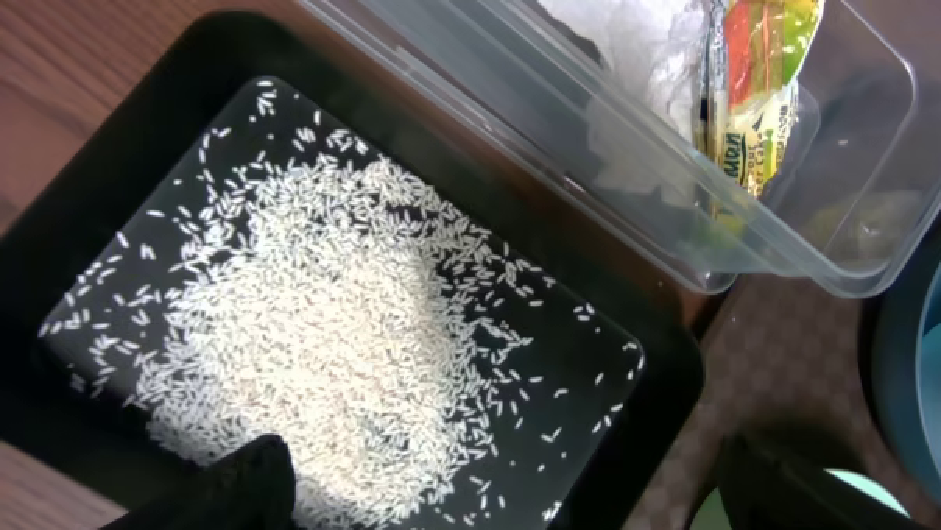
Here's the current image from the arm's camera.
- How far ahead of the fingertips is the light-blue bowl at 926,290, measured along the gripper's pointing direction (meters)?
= 0.162
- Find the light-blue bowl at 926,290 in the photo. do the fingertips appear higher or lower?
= lower
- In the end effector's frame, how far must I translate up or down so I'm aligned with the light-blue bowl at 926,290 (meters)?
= down: 0.047
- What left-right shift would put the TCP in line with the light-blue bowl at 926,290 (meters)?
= right: 0.222
